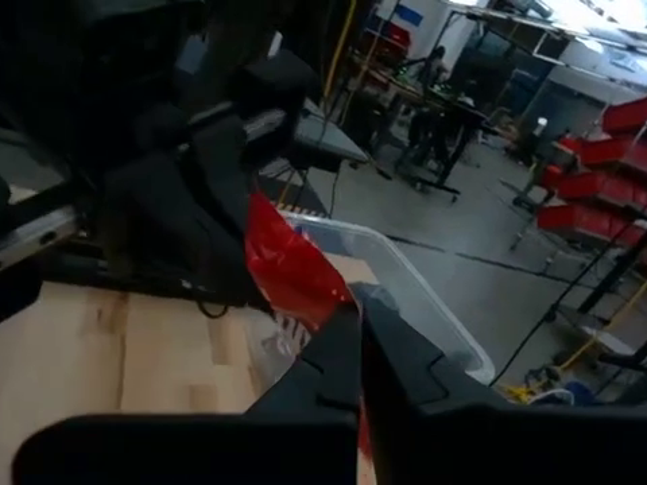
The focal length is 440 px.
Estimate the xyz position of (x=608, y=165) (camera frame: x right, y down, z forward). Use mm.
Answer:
(2368, -645, 3719)

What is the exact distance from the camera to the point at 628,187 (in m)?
3.724

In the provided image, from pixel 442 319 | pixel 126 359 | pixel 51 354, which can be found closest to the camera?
pixel 51 354

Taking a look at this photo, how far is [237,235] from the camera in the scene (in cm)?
17.6

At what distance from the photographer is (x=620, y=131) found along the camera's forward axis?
3706 millimetres

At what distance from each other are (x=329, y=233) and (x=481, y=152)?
514.6cm

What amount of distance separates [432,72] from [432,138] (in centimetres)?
73.6

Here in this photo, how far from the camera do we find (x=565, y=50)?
486.2 centimetres

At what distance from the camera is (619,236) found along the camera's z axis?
3.690 metres

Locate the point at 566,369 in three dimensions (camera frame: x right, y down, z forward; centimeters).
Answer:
(142.9, 75.1, 261.4)

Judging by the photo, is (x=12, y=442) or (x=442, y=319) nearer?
(x=12, y=442)

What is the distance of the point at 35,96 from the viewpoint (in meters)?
0.169

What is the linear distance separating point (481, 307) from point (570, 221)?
165.1 cm

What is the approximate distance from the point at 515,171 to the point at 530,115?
63.3 centimetres

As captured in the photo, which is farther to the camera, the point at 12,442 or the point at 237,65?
the point at 12,442

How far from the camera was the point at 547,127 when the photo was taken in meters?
4.848

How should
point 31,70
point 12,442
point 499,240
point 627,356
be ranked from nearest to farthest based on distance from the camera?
point 31,70 → point 12,442 → point 627,356 → point 499,240

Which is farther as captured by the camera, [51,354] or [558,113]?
[558,113]

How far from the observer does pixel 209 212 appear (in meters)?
0.178

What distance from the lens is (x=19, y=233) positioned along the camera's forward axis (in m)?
0.151

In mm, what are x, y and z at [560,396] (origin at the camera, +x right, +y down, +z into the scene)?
(1134, 743, 2132)

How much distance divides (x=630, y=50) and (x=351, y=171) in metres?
3.231

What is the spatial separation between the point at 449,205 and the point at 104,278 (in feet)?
14.861
